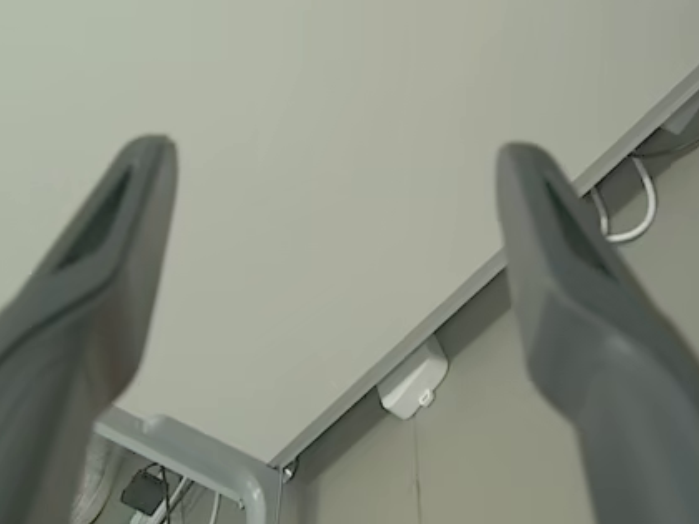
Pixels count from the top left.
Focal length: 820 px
What's the z-distance of pixel x=343, y=205 from the camera? No need to be exact.
Answer:
Approx. 88 cm
Checking: how far is pixel x=202, y=9 from my camera right now? No need to be exact.
Answer:
Approx. 73 cm
Depth of pixel x=495, y=98 from the viewer? No need to be exact.
Answer:
Approx. 80 cm
Could you figure out which of pixel x=348, y=335 and pixel x=551, y=435 is farther away?
Answer:
Pixel x=348, y=335
How much distance separates the camera from pixel x=376, y=55? No need to be exact.
Answer:
Approx. 77 cm
Could you estimate how far pixel x=440, y=288 is from the camera? No need to be exact.
Answer:
Approx. 95 cm
